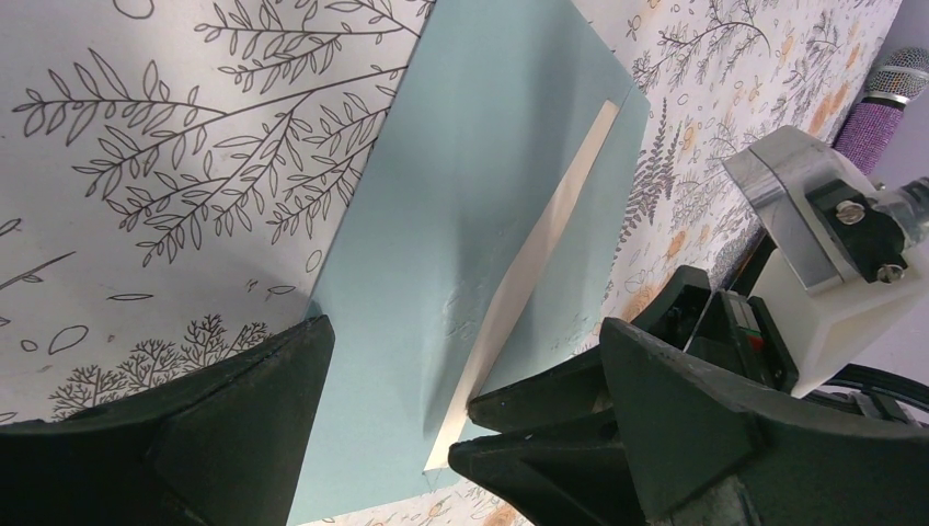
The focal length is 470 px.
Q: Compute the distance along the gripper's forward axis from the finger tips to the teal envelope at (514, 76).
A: About 7.3 centimetres
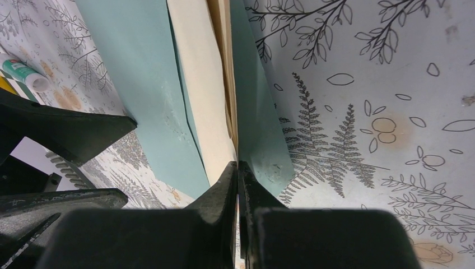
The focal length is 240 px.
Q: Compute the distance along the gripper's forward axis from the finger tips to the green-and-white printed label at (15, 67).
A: About 16.6 centimetres
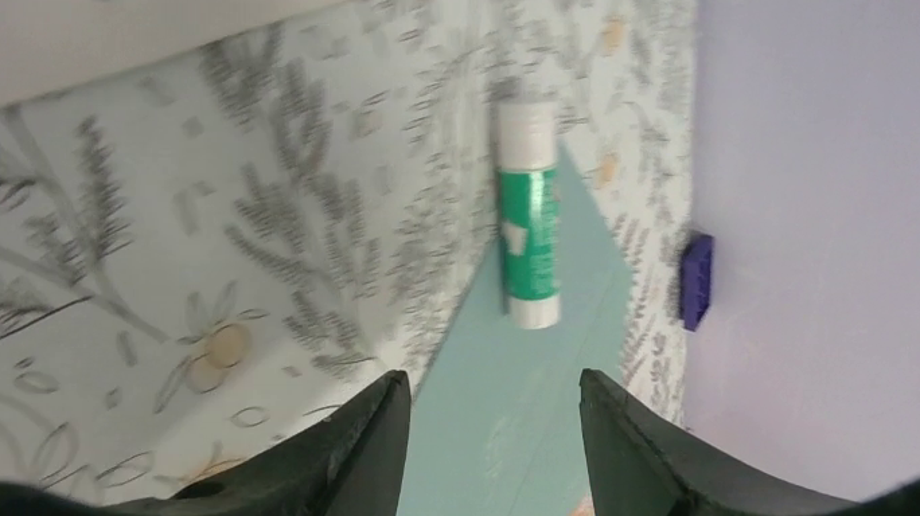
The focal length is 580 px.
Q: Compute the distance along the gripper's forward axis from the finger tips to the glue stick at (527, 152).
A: About 8.4 centimetres
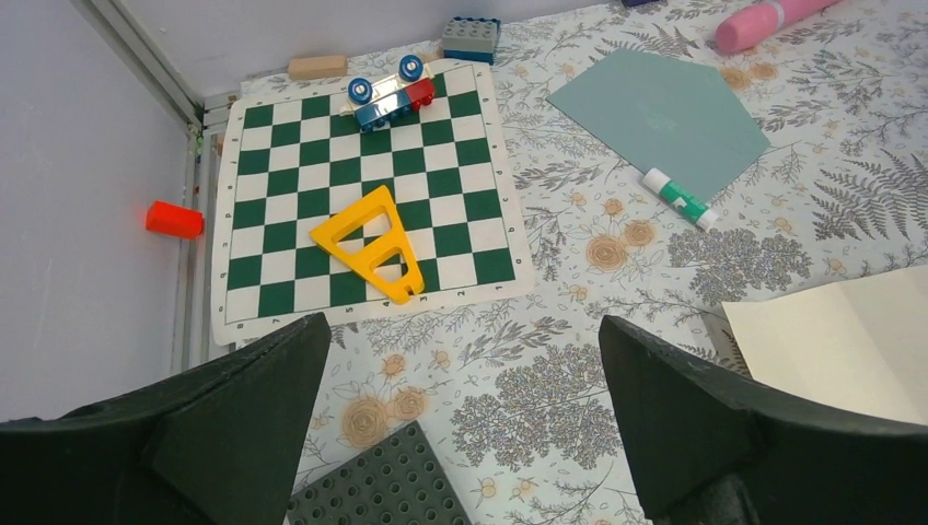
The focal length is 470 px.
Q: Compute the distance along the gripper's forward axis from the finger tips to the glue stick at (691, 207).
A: About 26.4 centimetres
